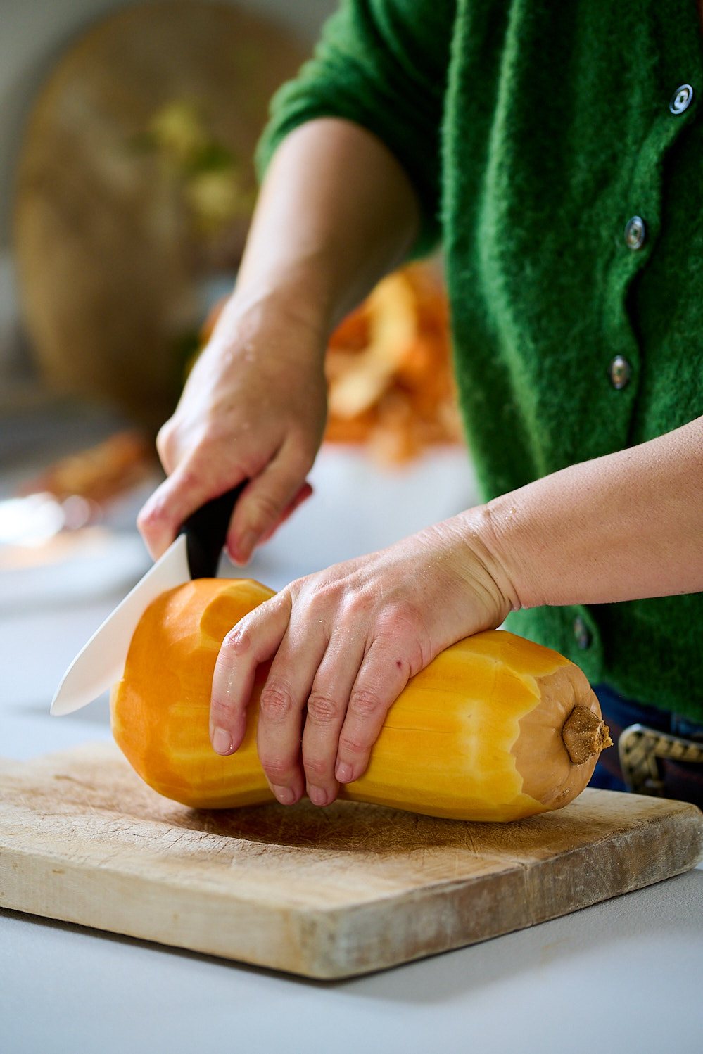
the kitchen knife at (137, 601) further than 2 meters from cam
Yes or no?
no
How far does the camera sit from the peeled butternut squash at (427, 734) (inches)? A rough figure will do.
29 inches
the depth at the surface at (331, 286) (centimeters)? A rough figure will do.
95 centimeters
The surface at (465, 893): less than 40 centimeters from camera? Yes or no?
no
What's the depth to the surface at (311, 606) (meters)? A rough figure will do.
0.74 meters
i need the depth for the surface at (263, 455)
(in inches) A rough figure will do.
35 inches
